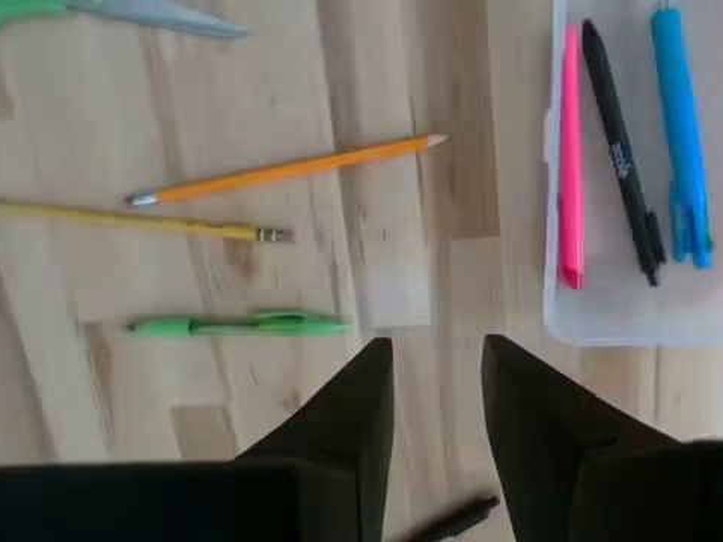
(1) How far does the TCP still need to travel forward to reach the level of the blue pen seen at (681, 137), in millimetres? Tell me briefly.
Solution: The blue pen seen at (681, 137): 161 mm.
(2) Is the TCP nearer the yellow pencil seen at (125, 220) or the pink pen seen at (571, 151)? Tell me briefly.
Solution: The pink pen — that one's closer.
(3) What about the orange pencil seen at (291, 169), within 480 mm of the jaw tips? Return a boolean.
Solution: true
(4) Compute the lateral displacement of the green pen seen at (237, 322) from the center of the fingertips. In millimetres, please. Tell me briefly.
Solution: 105 mm left, roughly.
(5) Right or left: which way to slide the gripper toward the blue pen seen at (681, 137)? Tell me briefly.
Solution: Confirmed: right.
(6) In the gripper's own coordinates, how far up or down is the black pen seen at (621, 143) from its approach axis, in millimetres? Tell me briefly.
Solution: Nudge it 29 mm up.
(7) In the photo, does the black pen seen at (621, 143) appear to the left of the hand? Return a boolean.
Solution: false
(8) Compute the distance along the gripper's forward axis from the finger tips to the green pen seen at (237, 322). In millimetres, please. Tell me briefly.
Solution: Approx. 176 mm.
